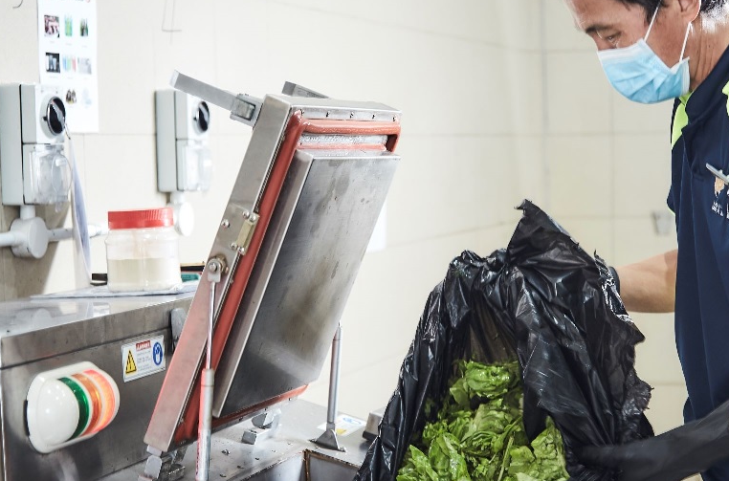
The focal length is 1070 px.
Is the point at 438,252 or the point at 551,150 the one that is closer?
the point at 438,252

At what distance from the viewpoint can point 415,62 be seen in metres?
3.20

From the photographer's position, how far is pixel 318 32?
269cm

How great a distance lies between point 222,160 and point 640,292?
3.35ft

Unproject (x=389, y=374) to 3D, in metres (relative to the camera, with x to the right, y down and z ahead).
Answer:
(0.07, 0.39, 3.13)

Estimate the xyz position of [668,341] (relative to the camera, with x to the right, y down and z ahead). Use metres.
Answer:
(1.18, 0.40, 4.09)

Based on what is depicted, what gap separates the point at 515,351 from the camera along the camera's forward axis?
4.83 feet

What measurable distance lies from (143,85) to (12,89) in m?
0.36

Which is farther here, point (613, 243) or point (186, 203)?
point (613, 243)

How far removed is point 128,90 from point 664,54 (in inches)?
41.4

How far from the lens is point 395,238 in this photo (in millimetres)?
3071

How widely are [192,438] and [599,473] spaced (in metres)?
0.52

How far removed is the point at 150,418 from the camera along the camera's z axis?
147cm

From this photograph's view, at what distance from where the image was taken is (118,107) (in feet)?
6.81

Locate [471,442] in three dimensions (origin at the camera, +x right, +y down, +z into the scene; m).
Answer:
(0.14, 0.27, 1.40)

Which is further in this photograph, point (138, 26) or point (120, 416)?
point (138, 26)

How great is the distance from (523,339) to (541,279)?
88 millimetres

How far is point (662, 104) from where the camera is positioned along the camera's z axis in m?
3.97

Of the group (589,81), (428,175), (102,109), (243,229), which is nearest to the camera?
(243,229)

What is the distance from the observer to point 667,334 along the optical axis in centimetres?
409

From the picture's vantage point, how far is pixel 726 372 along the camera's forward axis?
56.9 inches

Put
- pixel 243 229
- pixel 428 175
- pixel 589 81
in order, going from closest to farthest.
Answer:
pixel 243 229, pixel 428 175, pixel 589 81

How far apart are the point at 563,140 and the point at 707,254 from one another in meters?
2.75
